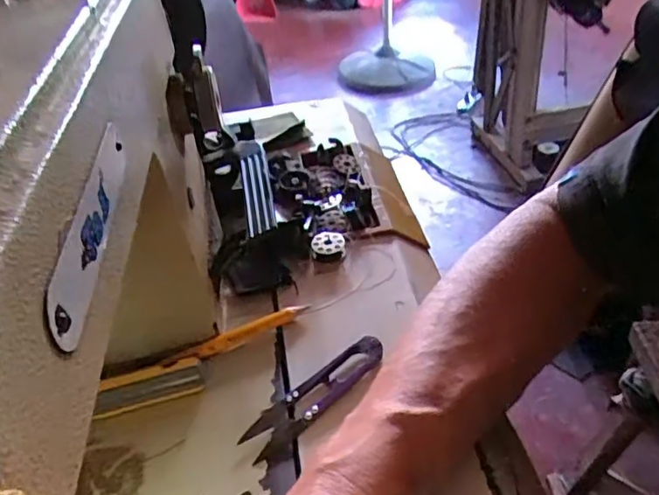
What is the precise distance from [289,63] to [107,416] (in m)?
2.20

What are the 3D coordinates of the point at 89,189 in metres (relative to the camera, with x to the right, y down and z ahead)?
(-0.075, -0.018, 0.186)

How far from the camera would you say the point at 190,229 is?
0.37 metres

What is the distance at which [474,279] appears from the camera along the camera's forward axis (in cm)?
33.2

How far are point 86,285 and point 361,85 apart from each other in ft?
8.72

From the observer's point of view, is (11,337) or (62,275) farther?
(62,275)

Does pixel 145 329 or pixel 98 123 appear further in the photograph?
pixel 145 329

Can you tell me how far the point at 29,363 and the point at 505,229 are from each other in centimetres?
28.6

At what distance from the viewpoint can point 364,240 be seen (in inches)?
18.26

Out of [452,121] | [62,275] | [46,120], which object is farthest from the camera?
[452,121]

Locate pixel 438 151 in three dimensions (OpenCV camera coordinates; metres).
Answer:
(0.406, -0.357, 2.227)

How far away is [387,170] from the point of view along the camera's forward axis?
54.6cm

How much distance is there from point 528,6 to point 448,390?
161.7 cm

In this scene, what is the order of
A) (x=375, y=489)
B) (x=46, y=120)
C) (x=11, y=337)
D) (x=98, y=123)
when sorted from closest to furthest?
1. (x=11, y=337)
2. (x=46, y=120)
3. (x=98, y=123)
4. (x=375, y=489)

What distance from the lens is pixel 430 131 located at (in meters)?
2.35

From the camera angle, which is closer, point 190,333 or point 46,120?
point 46,120

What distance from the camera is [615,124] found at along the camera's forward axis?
1.45 m

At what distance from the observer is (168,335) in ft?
1.21

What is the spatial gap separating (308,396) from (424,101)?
7.853 feet

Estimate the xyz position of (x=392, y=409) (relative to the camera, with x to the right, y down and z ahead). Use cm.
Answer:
(3.0, 7.6, 27.9)

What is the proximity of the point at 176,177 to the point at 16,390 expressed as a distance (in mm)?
248

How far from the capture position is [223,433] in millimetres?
335

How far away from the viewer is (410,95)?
264.4 centimetres
